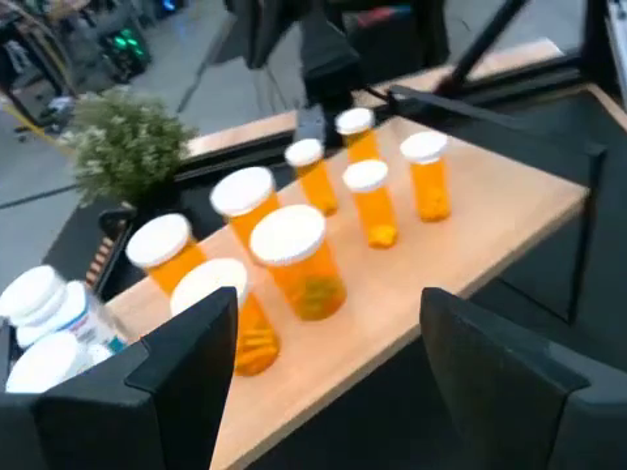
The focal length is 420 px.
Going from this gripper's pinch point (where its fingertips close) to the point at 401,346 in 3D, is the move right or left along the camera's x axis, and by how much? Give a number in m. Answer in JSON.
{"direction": "right", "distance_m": 0.049}

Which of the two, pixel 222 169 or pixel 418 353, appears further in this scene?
pixel 222 169

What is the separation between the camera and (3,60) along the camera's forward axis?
153.82 inches

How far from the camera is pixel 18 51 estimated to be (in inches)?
155.42

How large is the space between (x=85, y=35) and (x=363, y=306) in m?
5.039

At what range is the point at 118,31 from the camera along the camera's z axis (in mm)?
4229

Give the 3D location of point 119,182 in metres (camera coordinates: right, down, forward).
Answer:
(-0.267, -0.073, 0.567)

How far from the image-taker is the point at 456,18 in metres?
2.797

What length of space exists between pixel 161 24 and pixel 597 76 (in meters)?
5.726

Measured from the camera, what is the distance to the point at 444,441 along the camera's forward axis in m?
0.338

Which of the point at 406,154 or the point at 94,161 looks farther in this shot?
the point at 94,161

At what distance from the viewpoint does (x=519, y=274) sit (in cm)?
42.5

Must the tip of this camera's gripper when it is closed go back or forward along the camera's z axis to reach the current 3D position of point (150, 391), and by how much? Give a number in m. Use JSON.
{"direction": "back", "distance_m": 0.052}

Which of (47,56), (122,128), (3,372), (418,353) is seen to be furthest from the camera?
(47,56)

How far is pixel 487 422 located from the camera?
0.257 feet

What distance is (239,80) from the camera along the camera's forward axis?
11.117ft

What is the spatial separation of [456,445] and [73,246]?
2514 mm

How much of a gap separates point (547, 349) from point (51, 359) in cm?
22.2

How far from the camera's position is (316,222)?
0.241m

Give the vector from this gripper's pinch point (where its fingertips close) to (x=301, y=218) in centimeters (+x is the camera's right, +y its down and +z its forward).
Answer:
(-1.1, -3.0, 13.8)

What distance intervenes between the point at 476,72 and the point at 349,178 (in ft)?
1.845

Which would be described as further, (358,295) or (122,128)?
(122,128)

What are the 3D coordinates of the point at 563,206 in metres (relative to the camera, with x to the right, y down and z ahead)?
(0.162, -0.018, 0.283)

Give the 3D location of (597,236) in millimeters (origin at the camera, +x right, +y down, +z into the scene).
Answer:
(278, 2, 429)

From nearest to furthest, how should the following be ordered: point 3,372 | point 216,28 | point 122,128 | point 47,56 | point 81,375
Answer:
1. point 81,375
2. point 3,372
3. point 122,128
4. point 47,56
5. point 216,28

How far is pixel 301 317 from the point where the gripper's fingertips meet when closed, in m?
0.172

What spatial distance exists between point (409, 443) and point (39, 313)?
0.290 meters
